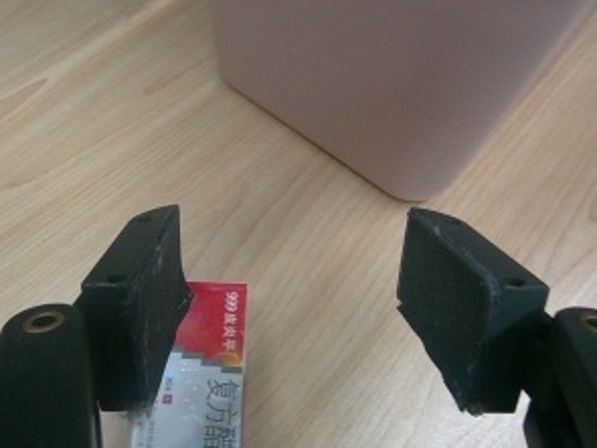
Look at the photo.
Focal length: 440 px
The spot located at column 203, row 390 — depth? Answer: About 15.6 cm.
Give the range difference of the point at column 191, row 96 relative to the point at column 227, row 242. Answer: It's 4.1 cm farther away.
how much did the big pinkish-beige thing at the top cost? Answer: can't tell from a photo
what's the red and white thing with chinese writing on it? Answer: it looks like a small printed product box, marked 999.
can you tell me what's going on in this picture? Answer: two black gripper fingers are over a light wood-grain surface, with a small printed package by the left finger and a large smooth pinkish-beige object at the top.
What's the camera's distance to the point at column 387, row 43? Answer: That's 15.5 cm.
Not the pixel distance, the real one: how far is the spot located at column 203, row 390 from the point at column 211, row 203? Answer: Close to 9.6 cm.
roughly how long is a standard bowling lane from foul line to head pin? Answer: about 18 metres (60 feet)
